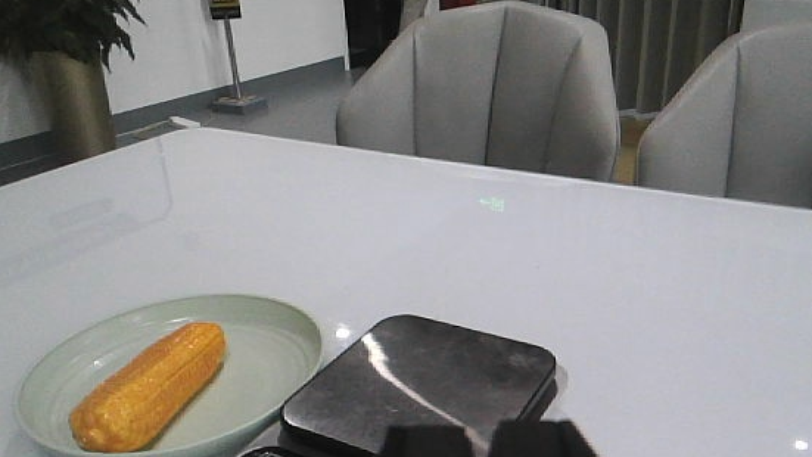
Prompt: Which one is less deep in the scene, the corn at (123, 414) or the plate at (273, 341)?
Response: the corn

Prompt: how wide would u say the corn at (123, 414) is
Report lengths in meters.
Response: 0.045 m

